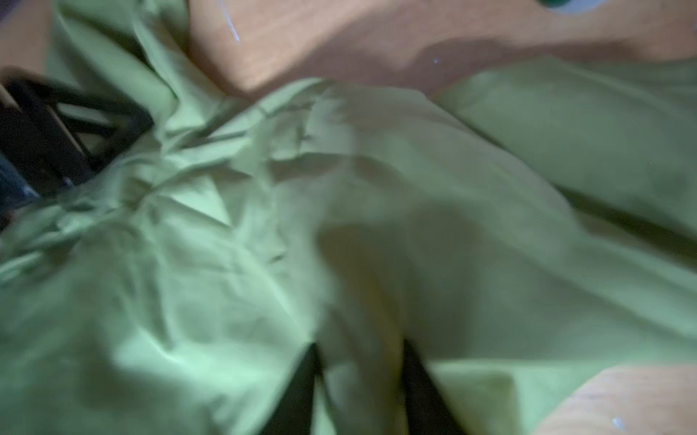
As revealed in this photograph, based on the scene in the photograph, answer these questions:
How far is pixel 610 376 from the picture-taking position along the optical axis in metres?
0.14

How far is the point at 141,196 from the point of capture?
0.602 ft

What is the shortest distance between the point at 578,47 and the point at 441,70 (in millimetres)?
70

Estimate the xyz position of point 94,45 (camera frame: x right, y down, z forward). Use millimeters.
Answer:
(-224, -136, 208)

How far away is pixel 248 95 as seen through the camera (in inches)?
7.80

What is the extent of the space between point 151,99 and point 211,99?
0.181 feet

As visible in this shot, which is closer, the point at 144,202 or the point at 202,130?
the point at 144,202

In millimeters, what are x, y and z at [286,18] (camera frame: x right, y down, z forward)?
(-52, -141, 184)

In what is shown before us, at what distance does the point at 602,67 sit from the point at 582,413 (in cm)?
18.8

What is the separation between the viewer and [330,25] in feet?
0.57

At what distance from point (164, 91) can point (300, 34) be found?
0.412ft

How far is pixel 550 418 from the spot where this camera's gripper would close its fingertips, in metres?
0.15

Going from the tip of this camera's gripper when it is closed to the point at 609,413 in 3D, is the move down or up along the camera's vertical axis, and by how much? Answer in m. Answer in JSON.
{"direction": "down", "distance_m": 0.060}

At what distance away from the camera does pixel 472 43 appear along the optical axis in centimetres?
14.8

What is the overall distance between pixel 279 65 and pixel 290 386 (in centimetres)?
20.0

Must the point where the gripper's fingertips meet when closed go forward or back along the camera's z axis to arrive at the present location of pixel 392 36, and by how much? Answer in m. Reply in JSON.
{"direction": "forward", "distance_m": 0.068}

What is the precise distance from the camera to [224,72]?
20.3 cm

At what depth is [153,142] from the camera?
0.648 feet

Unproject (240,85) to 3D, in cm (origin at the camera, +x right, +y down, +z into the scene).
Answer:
(-9.5, -10.1, 20.0)

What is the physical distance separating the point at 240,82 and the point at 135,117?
0.289 feet

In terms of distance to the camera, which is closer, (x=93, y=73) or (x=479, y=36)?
(x=479, y=36)

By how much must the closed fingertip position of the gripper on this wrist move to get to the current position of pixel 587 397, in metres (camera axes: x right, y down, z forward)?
(0.141, 0.053, 0.052)

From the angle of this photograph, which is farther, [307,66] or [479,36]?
[307,66]

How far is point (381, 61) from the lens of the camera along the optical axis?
0.544ft

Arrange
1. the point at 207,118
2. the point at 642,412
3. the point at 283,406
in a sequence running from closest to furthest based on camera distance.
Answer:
the point at 283,406
the point at 642,412
the point at 207,118

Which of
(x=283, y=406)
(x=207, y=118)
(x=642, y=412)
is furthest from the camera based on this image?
(x=207, y=118)

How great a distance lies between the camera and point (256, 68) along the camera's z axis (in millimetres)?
195
